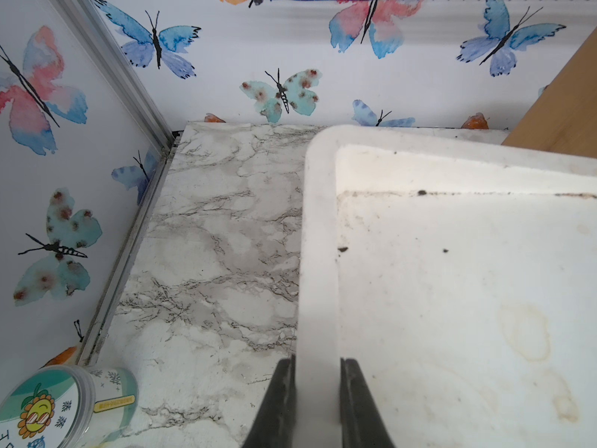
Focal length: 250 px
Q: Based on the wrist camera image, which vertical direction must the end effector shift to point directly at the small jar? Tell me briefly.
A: Down, in its own frame.
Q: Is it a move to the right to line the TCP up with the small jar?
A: No
